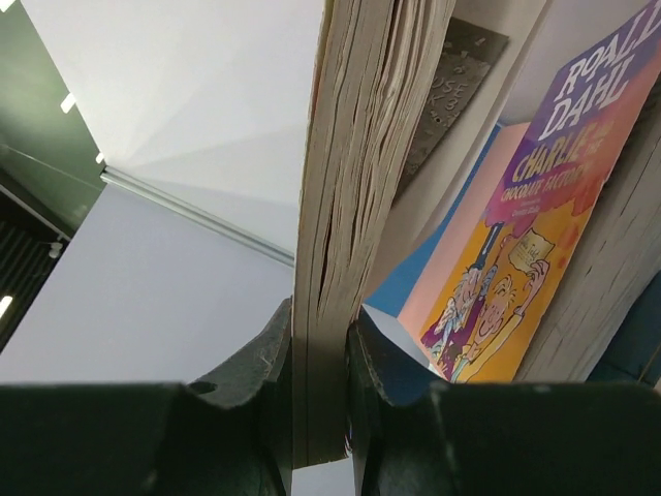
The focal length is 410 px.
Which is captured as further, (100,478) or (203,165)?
(203,165)

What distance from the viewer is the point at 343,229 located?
0.10 metres

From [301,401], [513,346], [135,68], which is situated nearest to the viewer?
[301,401]

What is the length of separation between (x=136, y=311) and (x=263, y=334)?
926 millimetres

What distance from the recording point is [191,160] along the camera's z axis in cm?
74.1

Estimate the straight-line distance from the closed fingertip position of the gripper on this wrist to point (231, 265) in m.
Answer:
0.89

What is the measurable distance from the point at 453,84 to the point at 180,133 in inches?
24.87

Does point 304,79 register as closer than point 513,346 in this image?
No

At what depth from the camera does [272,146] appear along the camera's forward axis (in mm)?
589

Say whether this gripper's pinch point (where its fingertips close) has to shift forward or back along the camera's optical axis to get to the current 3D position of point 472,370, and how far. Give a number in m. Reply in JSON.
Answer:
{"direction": "forward", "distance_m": 0.050}

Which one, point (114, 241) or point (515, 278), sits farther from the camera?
point (114, 241)

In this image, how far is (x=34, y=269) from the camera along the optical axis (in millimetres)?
2696

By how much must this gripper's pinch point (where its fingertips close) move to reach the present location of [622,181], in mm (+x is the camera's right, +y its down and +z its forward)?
(112, -46, 1)

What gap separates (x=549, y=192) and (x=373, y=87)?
0.482 ft

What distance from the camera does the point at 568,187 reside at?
180 millimetres

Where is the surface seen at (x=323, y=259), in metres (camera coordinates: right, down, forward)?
(-0.001, 0.003, 0.103)

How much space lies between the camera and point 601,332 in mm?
151

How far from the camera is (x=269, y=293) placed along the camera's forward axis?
1.02 m

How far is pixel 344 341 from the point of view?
0.11m

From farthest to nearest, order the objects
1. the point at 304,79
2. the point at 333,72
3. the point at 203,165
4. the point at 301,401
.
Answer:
the point at 203,165
the point at 304,79
the point at 301,401
the point at 333,72

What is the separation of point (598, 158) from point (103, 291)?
38.40 inches

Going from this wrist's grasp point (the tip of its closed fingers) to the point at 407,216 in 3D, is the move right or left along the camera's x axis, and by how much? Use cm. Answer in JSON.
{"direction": "right", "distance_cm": 2.5}

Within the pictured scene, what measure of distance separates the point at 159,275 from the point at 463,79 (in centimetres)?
95.2

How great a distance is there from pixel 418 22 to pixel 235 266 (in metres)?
0.96

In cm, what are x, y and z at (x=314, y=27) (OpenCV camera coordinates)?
(-1.3, -20.2, 36.6)

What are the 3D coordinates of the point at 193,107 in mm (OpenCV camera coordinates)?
(-191, -200, 570)

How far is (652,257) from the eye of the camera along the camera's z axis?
14.6cm
